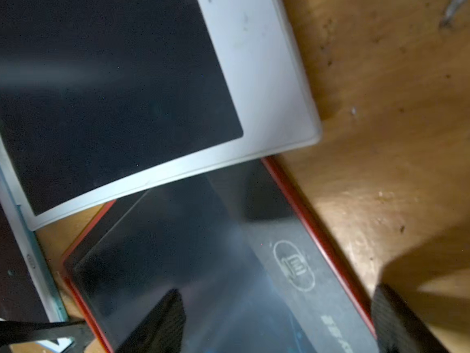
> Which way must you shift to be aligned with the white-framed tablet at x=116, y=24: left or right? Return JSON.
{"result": "left"}
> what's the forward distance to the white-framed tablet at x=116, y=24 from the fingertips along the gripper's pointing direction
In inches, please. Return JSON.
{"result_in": 2.3}
